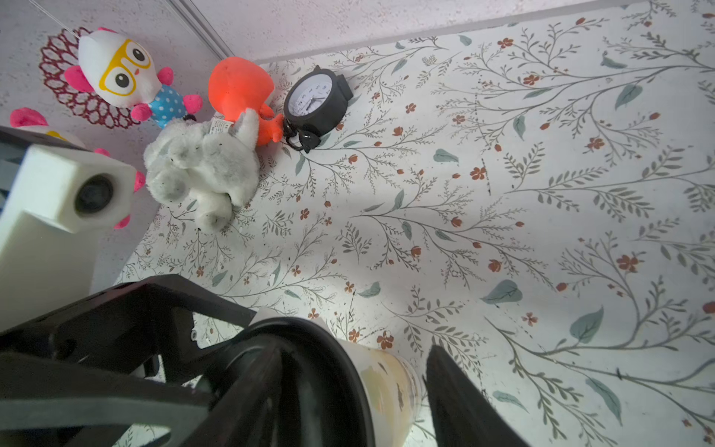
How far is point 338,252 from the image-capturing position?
1.070 feet

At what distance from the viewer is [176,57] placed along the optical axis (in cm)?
60.9

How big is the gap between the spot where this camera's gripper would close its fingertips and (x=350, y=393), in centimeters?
1.2

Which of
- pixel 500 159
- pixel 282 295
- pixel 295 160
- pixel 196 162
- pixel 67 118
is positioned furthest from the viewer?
pixel 67 118

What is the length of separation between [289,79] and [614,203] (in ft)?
1.829

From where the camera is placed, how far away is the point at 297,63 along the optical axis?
1.809 ft

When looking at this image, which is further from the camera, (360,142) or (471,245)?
(360,142)

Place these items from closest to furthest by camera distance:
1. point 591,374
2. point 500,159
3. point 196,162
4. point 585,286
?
point 591,374 → point 585,286 → point 500,159 → point 196,162

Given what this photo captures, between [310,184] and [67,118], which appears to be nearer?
[310,184]

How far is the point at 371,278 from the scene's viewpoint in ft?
0.966

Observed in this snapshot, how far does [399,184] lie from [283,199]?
0.623ft

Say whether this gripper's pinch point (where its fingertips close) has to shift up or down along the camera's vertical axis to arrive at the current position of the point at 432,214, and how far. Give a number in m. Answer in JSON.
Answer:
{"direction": "up", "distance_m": 0.056}

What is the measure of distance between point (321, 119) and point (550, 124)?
303 mm

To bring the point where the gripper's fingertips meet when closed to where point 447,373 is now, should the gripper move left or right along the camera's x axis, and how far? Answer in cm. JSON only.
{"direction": "right", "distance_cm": 2.9}

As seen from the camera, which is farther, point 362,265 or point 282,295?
point 282,295

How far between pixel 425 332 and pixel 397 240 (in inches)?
3.85

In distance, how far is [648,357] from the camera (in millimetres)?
184

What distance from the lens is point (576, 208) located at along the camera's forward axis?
23.8cm

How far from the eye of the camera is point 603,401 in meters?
0.184

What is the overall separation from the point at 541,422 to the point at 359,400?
19.2cm

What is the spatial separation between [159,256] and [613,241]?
2.174 ft

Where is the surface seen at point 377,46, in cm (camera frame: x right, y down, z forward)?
(4.2, -29.3, 45.6)

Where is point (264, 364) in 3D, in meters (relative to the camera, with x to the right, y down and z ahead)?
(-0.030, 0.045, 0.082)

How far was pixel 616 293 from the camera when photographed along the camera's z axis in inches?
8.04

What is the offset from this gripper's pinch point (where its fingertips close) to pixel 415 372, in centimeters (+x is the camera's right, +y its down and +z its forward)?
(5.8, 8.7, 14.4)

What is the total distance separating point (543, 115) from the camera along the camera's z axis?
28.5cm

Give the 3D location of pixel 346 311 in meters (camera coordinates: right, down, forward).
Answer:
(-0.009, 0.100, 0.291)
